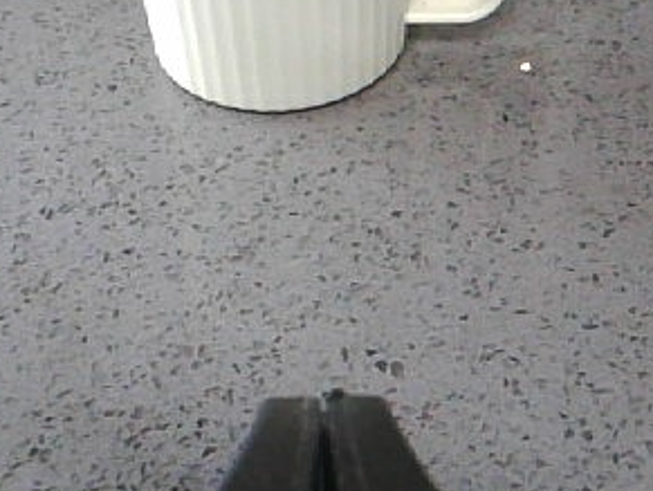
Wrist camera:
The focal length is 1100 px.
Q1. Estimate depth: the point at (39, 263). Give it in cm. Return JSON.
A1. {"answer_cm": 27.4}

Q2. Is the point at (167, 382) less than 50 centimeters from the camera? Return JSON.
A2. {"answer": true}

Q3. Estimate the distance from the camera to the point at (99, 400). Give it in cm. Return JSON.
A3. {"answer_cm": 24.4}

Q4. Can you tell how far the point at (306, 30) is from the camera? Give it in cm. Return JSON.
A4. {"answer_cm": 29.2}

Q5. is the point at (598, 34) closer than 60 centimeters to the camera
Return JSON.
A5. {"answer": true}

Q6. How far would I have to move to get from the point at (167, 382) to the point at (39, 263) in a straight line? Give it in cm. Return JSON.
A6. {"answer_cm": 5.2}

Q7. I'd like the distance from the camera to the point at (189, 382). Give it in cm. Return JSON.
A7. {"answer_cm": 24.6}

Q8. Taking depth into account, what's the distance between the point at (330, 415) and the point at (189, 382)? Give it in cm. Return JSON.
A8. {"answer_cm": 14.2}

